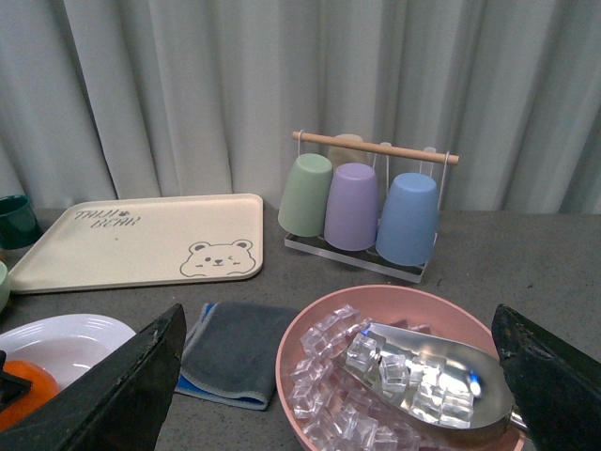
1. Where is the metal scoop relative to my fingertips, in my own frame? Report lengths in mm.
Travel 133 mm right, 184 mm down and 132 mm forward.
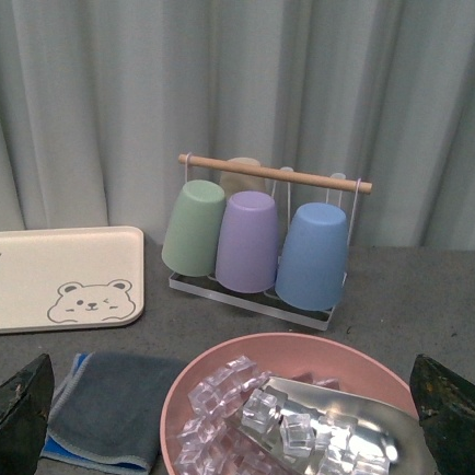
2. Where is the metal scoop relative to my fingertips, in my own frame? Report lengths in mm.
Travel 132 mm right, 184 mm down and 132 mm forward.
